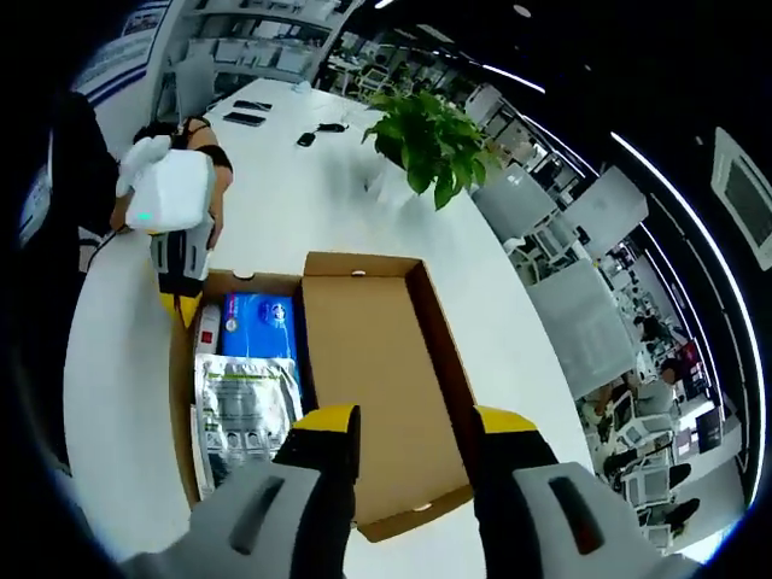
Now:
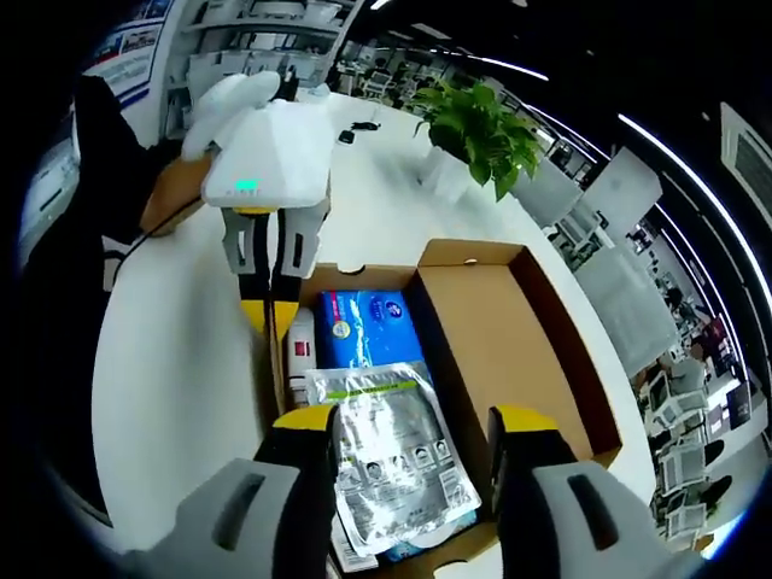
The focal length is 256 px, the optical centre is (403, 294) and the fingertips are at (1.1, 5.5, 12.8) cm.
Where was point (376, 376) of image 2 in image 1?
[248, 366]
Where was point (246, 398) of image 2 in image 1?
[166, 371]
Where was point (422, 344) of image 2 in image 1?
[297, 345]
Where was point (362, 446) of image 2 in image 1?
[227, 419]
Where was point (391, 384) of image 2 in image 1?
[260, 374]
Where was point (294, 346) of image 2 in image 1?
[201, 334]
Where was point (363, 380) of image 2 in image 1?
[237, 368]
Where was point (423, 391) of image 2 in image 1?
[286, 385]
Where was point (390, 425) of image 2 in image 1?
[252, 406]
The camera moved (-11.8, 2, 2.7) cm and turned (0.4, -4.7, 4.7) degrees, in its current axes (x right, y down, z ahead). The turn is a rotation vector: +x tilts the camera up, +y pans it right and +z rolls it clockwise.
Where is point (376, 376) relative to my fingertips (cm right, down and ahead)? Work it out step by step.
Same point in image 1: (248, 366)
Lens distortion: too large to triangulate
Estimated depth: about 22.1 cm
Right of the camera: about -2.4 cm
Down from the camera: about 7.4 cm
From the fingertips = (right, down, depth) - fingertips = (-2.4, 7.4, 22.1) - (1.1, 5.5, 12.8) = (-3.5, 1.9, 9.3) cm
Would the fingertips close on that exact spot? no
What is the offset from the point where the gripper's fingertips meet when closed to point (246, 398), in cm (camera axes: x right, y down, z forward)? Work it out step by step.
Same point in image 1: (166, 371)
Lens distortion: too large to triangulate
Estimated depth: about 20.6 cm
Right of the camera: about -15.8 cm
Down from the camera: about 10.5 cm
From the fingertips = (right, down, depth) - fingertips = (-15.8, 10.5, 20.6) - (1.1, 5.5, 12.8) = (-16.9, 5.0, 7.8) cm
Would the fingertips close on that exact spot? no
